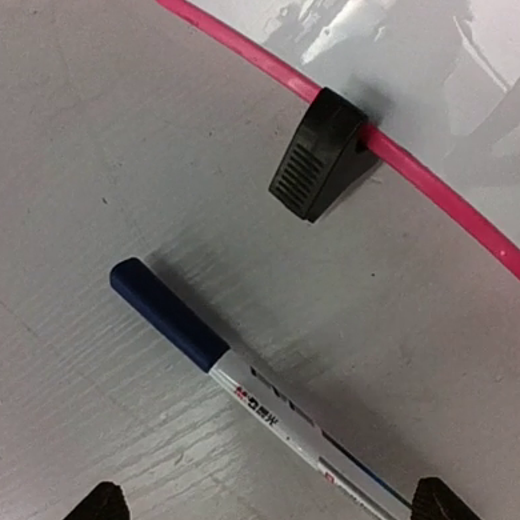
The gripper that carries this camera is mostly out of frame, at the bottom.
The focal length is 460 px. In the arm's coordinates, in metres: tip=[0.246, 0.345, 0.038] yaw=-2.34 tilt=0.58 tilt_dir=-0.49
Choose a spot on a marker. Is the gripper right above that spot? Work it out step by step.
Marker: pixel (254, 399)
Going straight down, the gripper lands at: (299, 455)
Gap right in the image ≈ -0.013 m
Gap up in the image ≈ 0.018 m
Image right, in the arm's axes = (cos(yaw), sin(yaw)) = (cos(-2.34), sin(-2.34)) = (-0.696, -0.718)
Image up, in the arm's axes = (-sin(yaw), cos(yaw)) = (0.718, -0.696)
Move = gap right × image right + gap up × image up = -0.013 × (-0.696, -0.718) + 0.018 × (0.718, -0.696) = (0.022, -0.003) m
Target = tip + move = (0.246, 0.345) + (0.022, -0.003) = (0.268, 0.342) m
Length of the move = √(0.022² + (-0.003)²) = 0.022 m
Lined up (within 0.02 m)? 0.022 ≥ 0.02, so no
